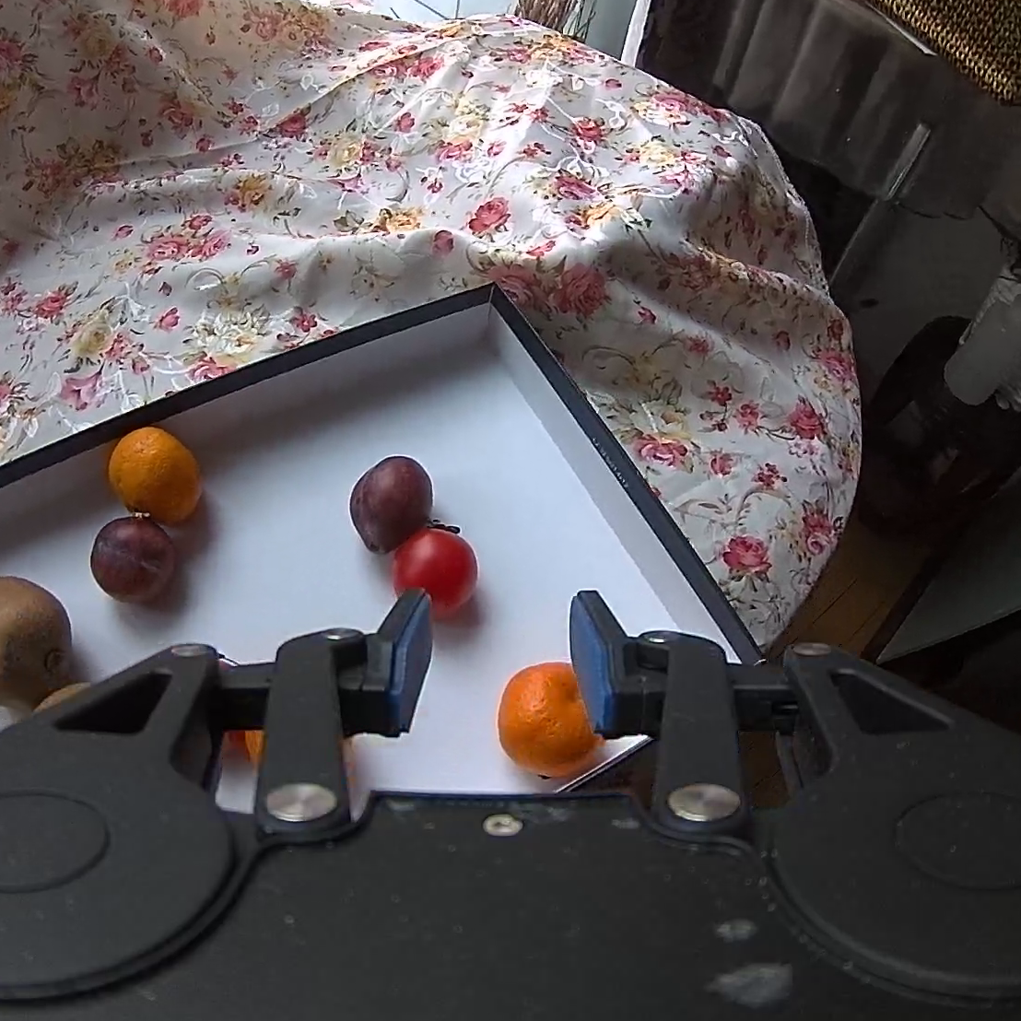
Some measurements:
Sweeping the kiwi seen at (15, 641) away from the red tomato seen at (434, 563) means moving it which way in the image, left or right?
Left.

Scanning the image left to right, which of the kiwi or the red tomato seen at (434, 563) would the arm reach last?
The red tomato.

